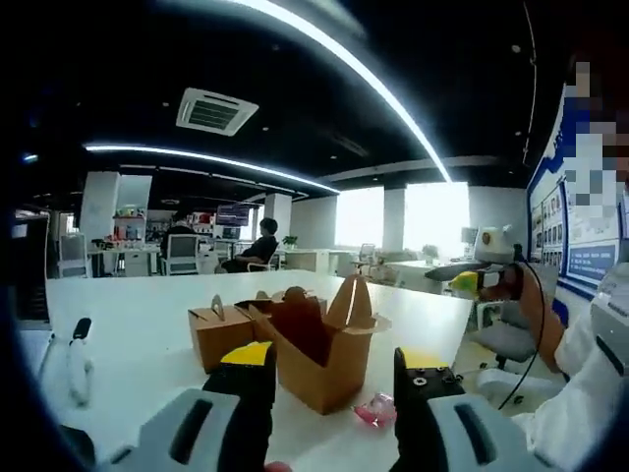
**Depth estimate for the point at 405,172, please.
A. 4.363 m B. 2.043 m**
A

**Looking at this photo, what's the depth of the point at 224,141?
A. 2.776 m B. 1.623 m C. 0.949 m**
A

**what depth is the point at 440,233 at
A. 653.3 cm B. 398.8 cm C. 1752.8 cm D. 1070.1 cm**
B

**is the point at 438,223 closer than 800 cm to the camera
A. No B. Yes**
B

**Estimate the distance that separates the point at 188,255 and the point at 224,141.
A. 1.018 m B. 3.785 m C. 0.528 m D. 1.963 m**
D

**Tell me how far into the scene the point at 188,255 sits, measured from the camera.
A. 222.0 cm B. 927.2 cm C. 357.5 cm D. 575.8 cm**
A

